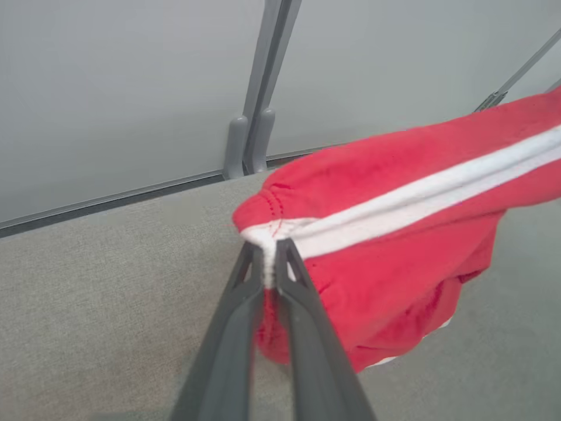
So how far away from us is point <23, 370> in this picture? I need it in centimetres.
20.0 centimetres
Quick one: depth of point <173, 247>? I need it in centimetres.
28.6 centimetres
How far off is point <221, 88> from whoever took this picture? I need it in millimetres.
526 millimetres
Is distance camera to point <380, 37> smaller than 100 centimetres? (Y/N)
Y
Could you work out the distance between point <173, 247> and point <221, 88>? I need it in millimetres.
355 millimetres
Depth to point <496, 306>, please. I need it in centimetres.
36.8 centimetres
